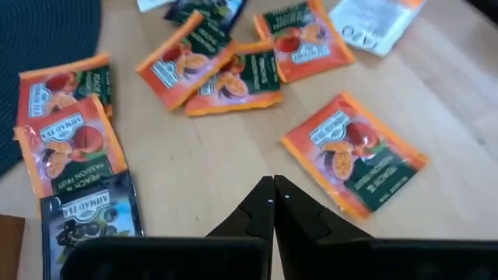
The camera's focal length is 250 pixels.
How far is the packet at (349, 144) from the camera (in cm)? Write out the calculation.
Physical size ≈ 7.3 cm
Opposite edges: (318, 111), (393, 193)
Size in the image = sqrt((393 - 318)^2 + (193 - 111)^2) = 111 px
Depth = focal length * physical size / size in the image = 250 * 7.3 / 111 = 16.4 cm
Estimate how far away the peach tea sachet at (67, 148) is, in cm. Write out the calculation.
Physical size ≈ 6.7 cm
Opposite edges: (26, 165), (113, 131)
Size in the image = sqrt((113 - 26)^2 + (165 - 131)^2) = 93 px
Depth = focal length * physical size / size in the image = 250 * 6.7 / 93 = 18.0 cm
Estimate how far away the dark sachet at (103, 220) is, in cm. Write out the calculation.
Physical size ≈ 6.4 cm
Opposite edges: (43, 241), (138, 209)
Size in the image = sqrt((138 - 43)^2 + (241 - 209)^2) = 100 px
Depth = focal length * physical size / size in the image = 250 * 6.4 / 100 = 16.0 cm
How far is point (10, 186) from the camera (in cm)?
18.6
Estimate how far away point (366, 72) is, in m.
0.20
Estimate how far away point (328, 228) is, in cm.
6.2
